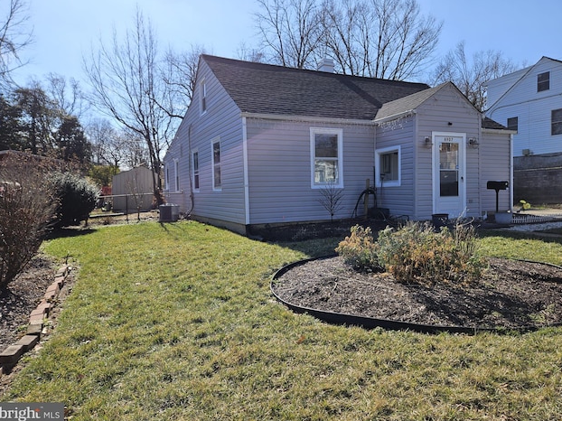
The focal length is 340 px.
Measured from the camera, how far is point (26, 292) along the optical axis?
433cm

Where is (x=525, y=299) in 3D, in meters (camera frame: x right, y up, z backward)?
(2.39, -0.87, -3.35)

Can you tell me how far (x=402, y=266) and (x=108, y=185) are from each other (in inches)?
1142

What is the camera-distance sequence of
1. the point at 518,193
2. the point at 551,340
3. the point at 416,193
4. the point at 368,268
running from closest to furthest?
the point at 551,340
the point at 368,268
the point at 416,193
the point at 518,193

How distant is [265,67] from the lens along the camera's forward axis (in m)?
11.8

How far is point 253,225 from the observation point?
8.91m

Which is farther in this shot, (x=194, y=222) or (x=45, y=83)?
(x=45, y=83)

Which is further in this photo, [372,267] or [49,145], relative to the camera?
[49,145]

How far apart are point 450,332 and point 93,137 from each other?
38.4 metres

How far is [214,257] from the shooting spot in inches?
239

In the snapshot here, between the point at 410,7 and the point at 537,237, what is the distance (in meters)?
23.6

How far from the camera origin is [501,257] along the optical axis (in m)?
5.25

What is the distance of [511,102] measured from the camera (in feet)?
65.6

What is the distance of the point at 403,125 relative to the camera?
906 cm

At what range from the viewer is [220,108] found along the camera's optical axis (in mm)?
10392

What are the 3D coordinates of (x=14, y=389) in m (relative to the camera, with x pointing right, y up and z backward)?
(-1.78, -1.20, -2.32)

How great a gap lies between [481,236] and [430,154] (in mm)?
2596

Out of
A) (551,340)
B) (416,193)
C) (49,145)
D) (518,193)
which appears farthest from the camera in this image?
(49,145)

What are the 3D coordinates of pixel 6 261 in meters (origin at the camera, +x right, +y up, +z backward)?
(-3.34, -0.62, -4.21)

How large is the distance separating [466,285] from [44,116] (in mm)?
33702

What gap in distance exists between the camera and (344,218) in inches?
385

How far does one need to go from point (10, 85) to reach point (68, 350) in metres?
22.4
